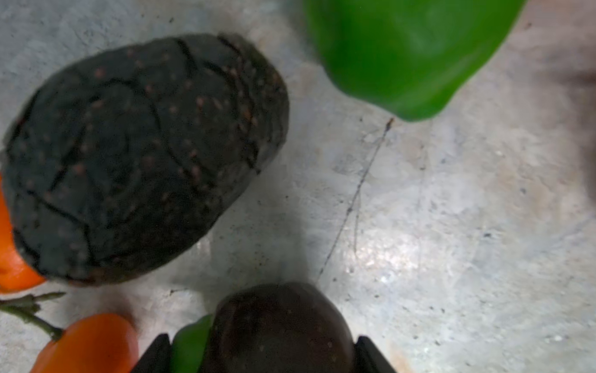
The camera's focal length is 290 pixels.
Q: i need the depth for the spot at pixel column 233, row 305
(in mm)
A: about 83 mm
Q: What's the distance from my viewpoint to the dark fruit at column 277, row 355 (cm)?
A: about 7.4 cm
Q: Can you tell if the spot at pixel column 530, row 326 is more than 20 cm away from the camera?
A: no
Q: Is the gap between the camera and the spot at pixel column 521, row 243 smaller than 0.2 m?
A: yes
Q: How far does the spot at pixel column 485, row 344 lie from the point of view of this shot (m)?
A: about 0.136 m
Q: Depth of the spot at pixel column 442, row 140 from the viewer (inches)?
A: about 4.5 in
